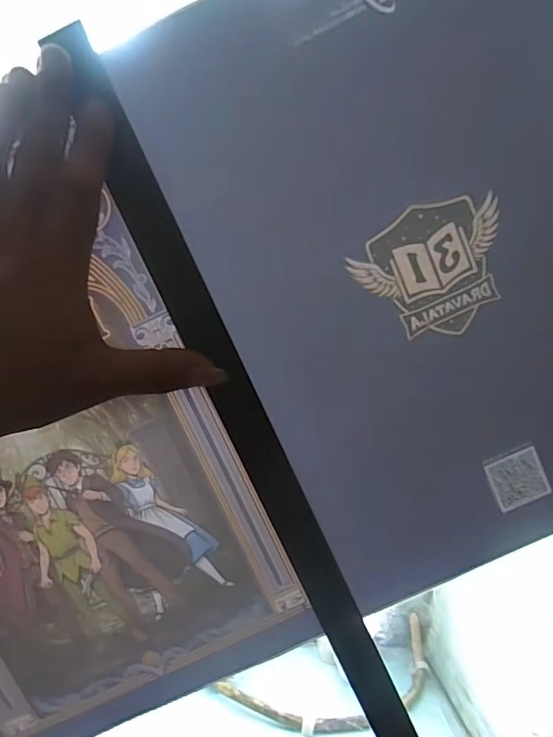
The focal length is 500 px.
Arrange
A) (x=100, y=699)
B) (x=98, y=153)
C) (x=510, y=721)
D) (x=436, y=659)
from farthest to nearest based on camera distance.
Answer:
(x=436, y=659)
(x=510, y=721)
(x=100, y=699)
(x=98, y=153)

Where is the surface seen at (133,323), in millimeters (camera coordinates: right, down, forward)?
(-73, -22, 253)

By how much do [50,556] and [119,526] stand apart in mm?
41

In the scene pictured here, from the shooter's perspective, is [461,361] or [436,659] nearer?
[461,361]

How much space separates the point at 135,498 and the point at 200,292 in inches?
4.51

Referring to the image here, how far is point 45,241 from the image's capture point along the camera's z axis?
0.224 metres

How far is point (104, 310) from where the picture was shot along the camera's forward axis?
0.252m

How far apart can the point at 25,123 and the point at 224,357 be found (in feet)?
0.458

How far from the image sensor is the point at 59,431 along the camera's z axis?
0.834ft

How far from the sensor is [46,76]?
0.236 m

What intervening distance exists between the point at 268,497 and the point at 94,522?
95mm

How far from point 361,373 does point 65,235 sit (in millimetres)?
261

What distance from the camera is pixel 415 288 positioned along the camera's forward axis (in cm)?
26.3

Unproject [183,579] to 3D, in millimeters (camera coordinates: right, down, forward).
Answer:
(-52, 118, 265)

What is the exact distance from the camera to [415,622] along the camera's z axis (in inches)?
19.51

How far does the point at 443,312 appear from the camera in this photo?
266 millimetres

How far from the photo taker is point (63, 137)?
0.236 metres

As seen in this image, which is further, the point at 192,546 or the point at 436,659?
the point at 436,659

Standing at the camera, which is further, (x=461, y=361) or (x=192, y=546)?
(x=461, y=361)

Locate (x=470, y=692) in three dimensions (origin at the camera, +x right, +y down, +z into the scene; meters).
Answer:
(0.160, 0.269, 0.401)

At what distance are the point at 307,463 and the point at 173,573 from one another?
19.4 cm

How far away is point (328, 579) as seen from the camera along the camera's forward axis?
0.270 m

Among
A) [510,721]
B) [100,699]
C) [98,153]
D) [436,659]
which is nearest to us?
[98,153]
